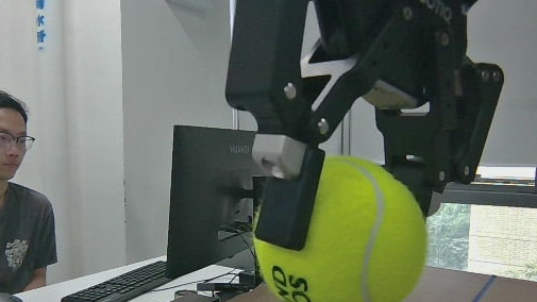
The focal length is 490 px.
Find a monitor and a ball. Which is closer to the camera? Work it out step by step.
Monitor: pixel (216, 185), depth: about 112.8 cm
Ball: pixel (361, 261), depth: about 17.5 cm
Comparison: 17.5 < 112.8
Closer: ball
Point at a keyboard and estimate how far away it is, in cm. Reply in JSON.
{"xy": [114, 291], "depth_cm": 129.0}
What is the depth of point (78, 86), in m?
2.327
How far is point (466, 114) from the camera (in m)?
0.239
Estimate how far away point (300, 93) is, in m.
0.169
